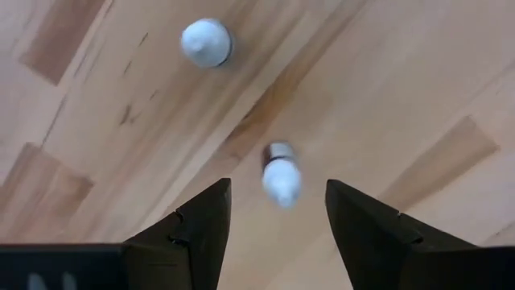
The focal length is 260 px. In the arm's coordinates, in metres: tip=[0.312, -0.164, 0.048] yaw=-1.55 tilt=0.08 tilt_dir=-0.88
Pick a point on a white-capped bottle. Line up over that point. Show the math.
White-capped bottle: pixel (281, 176)
Going straight down, the gripper lands at: (281, 187)
Gap right in the image ≈ 0.000 m
Gap up in the image ≈ 0.003 m
Image right, in the arm's axes = (cos(yaw), sin(yaw)) = (cos(-1.55), sin(-1.55)) = (0.021, -1.000)
Image up, in the arm's axes = (-sin(yaw), cos(yaw)) = (1.000, 0.021)
Move = gap right × image right + gap up × image up = 0.000 × (0.021, -1.000) + 0.003 × (1.000, 0.021) = (0.003, 0.000) m
Goal = tip + move = (0.312, -0.164) + (0.003, 0.000) = (0.315, -0.164) m
Distance to move = √(0.003² + 0.000²) = 0.003 m
Lined up before moving (within 0.02 m)? 0.003 < 0.02, so yes
